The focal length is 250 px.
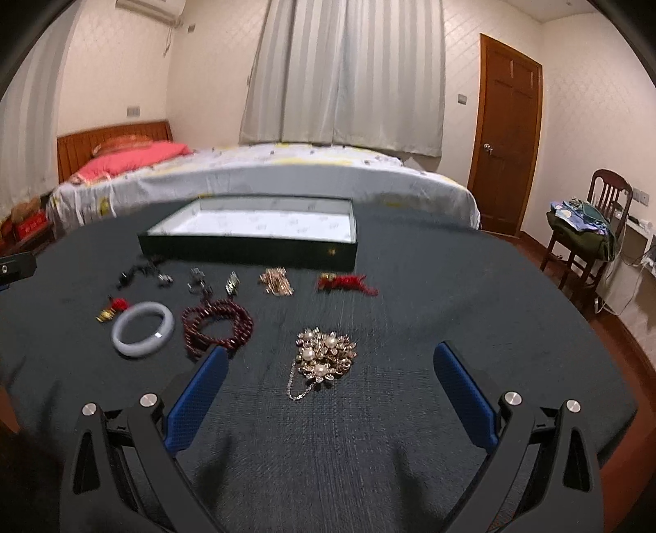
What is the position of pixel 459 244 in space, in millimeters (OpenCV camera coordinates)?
(226, -56, 399)

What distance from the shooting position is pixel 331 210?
18.61 inches

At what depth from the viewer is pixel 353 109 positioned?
165.7cm

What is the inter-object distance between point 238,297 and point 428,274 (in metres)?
0.23

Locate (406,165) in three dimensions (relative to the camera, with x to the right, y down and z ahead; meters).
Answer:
(0.637, -0.945, 1.920)

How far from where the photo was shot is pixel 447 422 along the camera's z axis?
0.452 feet

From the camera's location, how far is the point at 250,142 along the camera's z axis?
1.83 m

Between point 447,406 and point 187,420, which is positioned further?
point 447,406

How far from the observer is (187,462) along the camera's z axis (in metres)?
0.10

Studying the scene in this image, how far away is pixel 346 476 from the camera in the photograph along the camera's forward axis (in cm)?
10.9

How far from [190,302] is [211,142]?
2271 millimetres

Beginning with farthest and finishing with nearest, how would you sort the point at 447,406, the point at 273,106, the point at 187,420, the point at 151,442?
the point at 273,106
the point at 447,406
the point at 187,420
the point at 151,442

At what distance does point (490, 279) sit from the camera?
309 mm

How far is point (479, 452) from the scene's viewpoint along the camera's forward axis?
0.11 metres

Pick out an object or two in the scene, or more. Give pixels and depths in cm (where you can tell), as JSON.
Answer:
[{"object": "open tray", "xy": [246, 250], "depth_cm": 30.0}, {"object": "dark bead bracelet", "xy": [217, 324]}, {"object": "red tasselled charm", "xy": [345, 283], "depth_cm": 26.7}, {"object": "dark-clothed table", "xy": [451, 287], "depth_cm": 28.3}, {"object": "pearl brooch", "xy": [324, 355], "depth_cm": 18.2}]

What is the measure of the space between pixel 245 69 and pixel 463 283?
2.37 metres

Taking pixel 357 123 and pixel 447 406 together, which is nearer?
pixel 447 406

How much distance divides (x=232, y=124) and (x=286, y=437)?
2.36 m
